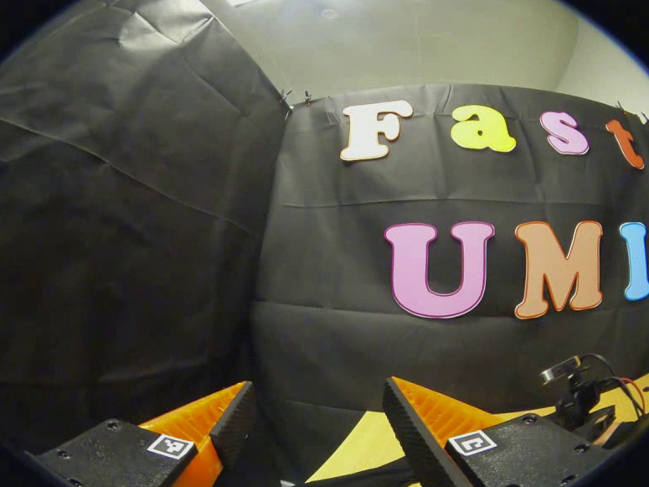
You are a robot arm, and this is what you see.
The real-world distance between the spot at pixel column 182, row 335 and the spot at pixel column 521, row 306 is approximately 82.8 cm.
The spot at pixel column 260, row 119 sits deeper in the scene than the spot at pixel column 521, row 306, by 22.1 cm.
distance from the spot at pixel column 228, row 281 to the spot at pixel column 448, row 199 is roughly 66.8 cm
From the camera's viewpoint, the farther of the spot at pixel column 448, row 199 and the spot at pixel column 464, row 367 is the spot at pixel column 448, row 199.
Ranking the spot at pixel column 182, row 335 and the spot at pixel column 228, row 281 by depth, the farther comes out as the spot at pixel column 228, row 281.
The photo places the spot at pixel column 335, row 314 at a depth of 73.4 cm.
The straight-line distance between the spot at pixel column 260, row 119 and the spot at pixel column 335, row 314 is 74.7 cm.
